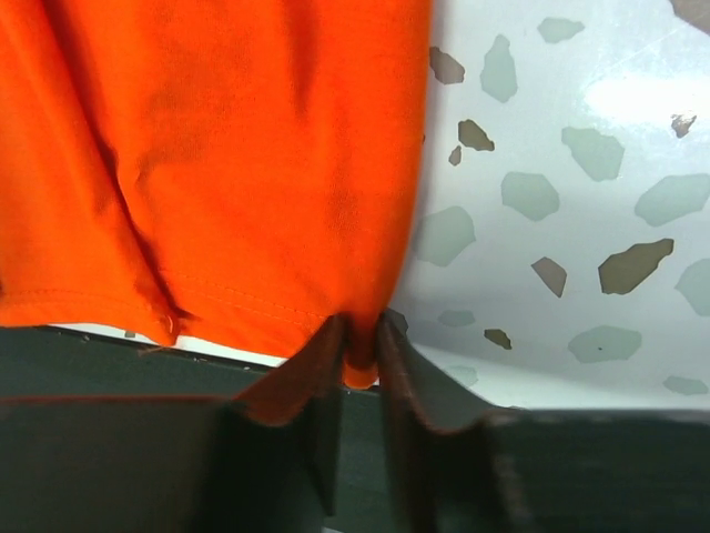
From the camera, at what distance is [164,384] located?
21.0 cm

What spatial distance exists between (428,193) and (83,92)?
0.103 meters

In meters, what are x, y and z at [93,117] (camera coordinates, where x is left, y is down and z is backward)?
(0.080, -0.046, -0.128)

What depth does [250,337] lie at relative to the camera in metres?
0.163

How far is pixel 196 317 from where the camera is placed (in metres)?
0.164

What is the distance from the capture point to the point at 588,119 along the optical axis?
98mm

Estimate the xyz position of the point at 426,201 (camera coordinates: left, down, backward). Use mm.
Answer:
(-17, -20, -121)

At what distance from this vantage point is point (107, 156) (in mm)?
134

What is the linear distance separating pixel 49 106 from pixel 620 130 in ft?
0.489

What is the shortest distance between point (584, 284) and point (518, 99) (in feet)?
0.177

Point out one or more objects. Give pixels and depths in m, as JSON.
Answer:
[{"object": "orange shirt", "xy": [222, 168], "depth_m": 0.126}]

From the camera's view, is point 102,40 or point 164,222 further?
point 164,222

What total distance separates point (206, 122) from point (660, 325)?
13.8 cm

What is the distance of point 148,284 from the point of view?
6.00 inches

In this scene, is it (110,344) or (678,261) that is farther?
(110,344)

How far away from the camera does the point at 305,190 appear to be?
0.404ft

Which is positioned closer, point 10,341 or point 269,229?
point 269,229

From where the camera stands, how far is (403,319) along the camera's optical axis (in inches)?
5.79
